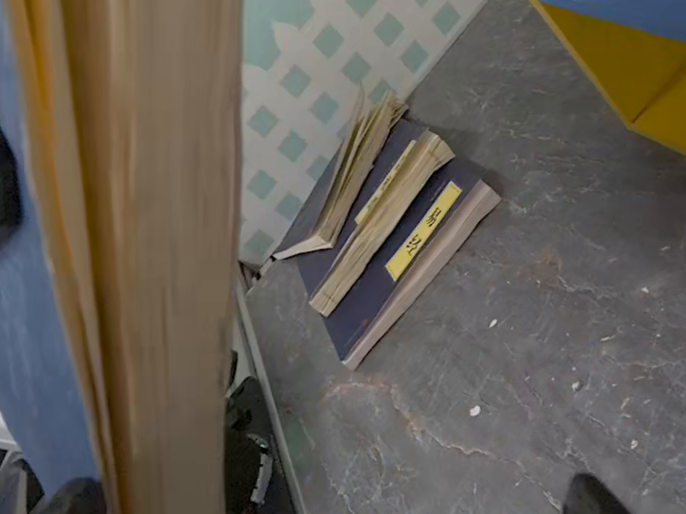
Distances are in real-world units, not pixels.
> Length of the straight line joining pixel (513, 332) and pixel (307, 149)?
412 millimetres.
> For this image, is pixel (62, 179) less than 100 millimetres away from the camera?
Yes.
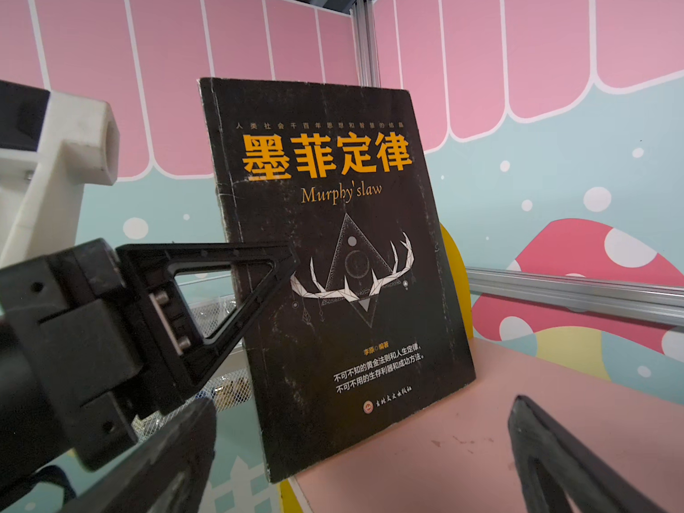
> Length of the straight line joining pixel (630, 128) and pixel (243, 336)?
428 millimetres.
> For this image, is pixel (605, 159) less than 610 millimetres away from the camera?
Yes.
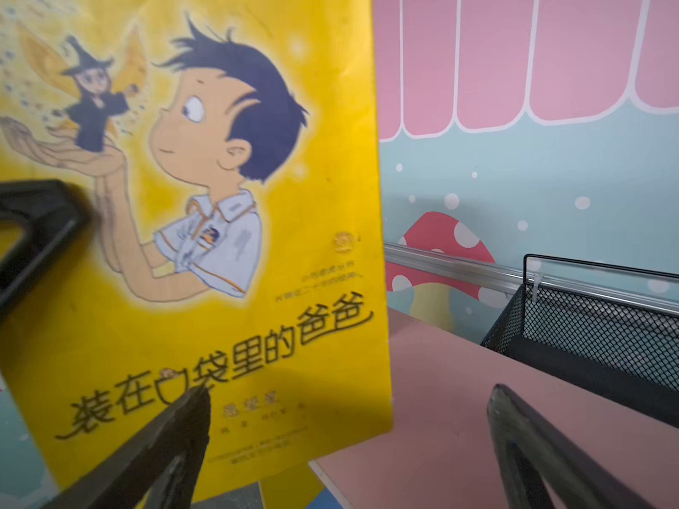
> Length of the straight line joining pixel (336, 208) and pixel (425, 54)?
484 millimetres.
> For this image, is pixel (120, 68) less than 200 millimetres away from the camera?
Yes.
